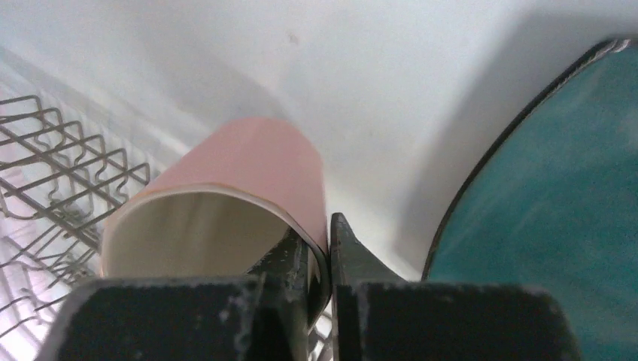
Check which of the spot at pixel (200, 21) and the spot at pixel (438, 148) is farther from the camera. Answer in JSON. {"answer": "spot at pixel (200, 21)"}
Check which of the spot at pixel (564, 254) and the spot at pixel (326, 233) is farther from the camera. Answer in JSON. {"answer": "spot at pixel (564, 254)"}
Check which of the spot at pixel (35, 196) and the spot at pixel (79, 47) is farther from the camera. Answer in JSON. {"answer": "spot at pixel (35, 196)"}
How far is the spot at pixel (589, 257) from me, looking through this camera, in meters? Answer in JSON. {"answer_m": 0.164}
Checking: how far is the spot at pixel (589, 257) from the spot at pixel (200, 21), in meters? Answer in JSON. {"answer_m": 0.270}
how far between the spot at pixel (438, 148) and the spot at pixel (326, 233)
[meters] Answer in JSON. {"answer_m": 0.102}
